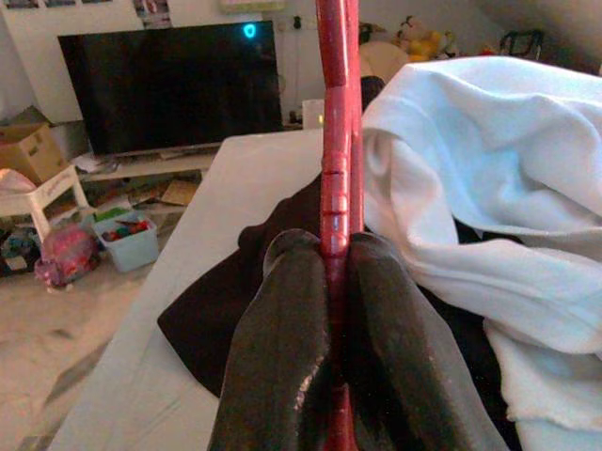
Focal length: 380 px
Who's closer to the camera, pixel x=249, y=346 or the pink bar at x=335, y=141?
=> That's pixel x=249, y=346.
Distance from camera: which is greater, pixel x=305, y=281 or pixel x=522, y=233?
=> Pixel x=522, y=233 sits farther back.
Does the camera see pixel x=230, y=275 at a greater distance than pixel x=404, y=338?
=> yep
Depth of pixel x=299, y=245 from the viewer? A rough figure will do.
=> About 8 cm.
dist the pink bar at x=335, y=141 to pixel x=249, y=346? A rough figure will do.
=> approx 5 cm
